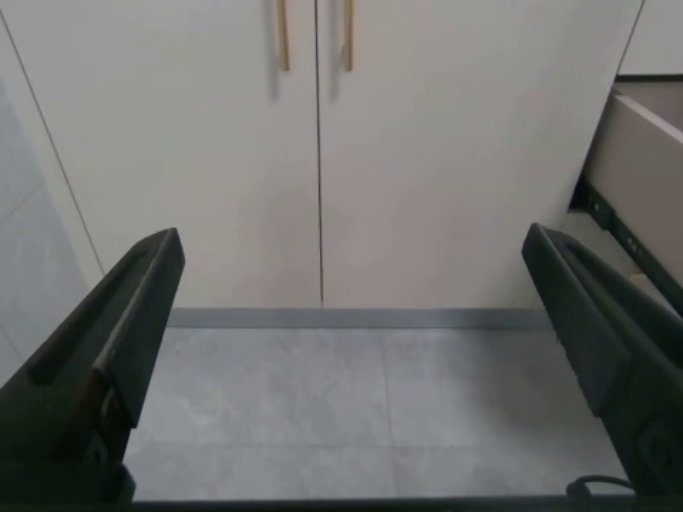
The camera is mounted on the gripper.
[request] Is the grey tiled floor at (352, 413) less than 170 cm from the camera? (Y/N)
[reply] Y
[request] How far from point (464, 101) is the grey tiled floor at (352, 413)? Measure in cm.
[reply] 57.3
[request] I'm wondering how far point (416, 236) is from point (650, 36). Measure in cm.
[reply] 42.6
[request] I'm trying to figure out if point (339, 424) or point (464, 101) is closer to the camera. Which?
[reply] point (464, 101)
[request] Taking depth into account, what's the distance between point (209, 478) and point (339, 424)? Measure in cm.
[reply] 24.2
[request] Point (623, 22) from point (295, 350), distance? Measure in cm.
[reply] 77.9
